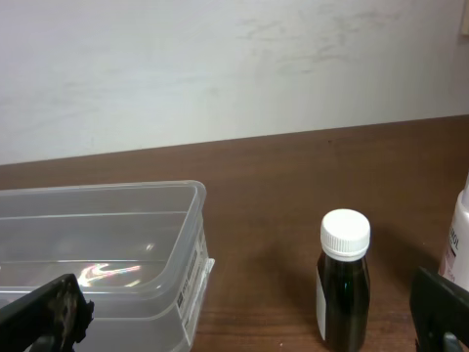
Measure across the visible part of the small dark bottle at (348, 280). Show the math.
Physical size: about 3.3 cm
Endpoints: (317, 280), (368, 280)
Apparent size = 368 - 317 = 51 px
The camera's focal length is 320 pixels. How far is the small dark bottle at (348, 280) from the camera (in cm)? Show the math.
Depth = focal length * physical size / apparent size = 320 * 3.3 / 51 = 20.7 cm
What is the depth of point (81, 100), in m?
0.615
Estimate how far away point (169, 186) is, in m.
0.305
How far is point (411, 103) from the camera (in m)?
0.579
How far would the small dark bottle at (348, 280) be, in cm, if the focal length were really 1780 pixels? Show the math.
Depth = focal length * physical size / apparent size = 1780 * 3.3 / 51 = 115.2 cm
